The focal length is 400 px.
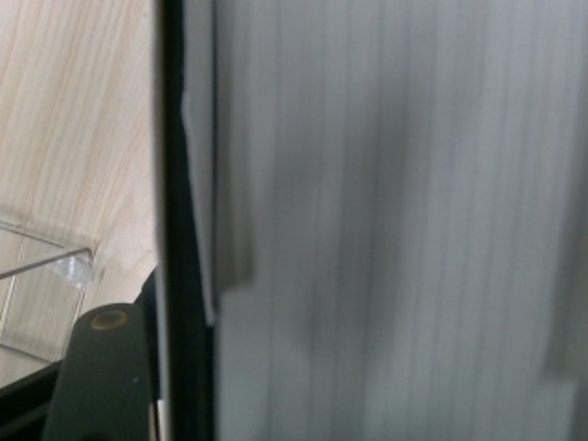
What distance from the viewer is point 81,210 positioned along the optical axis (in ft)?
0.804

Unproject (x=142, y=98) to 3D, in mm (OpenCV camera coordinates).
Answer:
(-91, -73, 237)

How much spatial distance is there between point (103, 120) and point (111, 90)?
18 millimetres

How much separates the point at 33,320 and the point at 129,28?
0.632 feet

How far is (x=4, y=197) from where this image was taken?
245 millimetres

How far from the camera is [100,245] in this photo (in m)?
0.247

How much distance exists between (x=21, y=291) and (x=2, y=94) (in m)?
0.122

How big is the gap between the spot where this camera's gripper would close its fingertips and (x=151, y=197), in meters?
0.163

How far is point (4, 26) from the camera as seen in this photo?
234 millimetres

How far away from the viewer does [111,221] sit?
24.5 cm

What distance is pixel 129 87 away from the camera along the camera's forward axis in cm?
23.6

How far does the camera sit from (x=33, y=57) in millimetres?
235

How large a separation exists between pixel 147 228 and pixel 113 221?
0.022 metres

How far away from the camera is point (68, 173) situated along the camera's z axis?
24.3 centimetres

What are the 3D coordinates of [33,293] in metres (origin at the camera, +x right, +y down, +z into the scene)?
(-0.166, 0.046, 0.251)

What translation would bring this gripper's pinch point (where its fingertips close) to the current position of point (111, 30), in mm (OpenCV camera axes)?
(-116, -120, 119)

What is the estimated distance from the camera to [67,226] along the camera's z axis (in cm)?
24.6

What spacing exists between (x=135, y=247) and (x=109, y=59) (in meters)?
0.114

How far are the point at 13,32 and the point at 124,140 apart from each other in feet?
0.298

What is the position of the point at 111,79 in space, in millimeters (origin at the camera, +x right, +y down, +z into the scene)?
(-109, -84, 236)
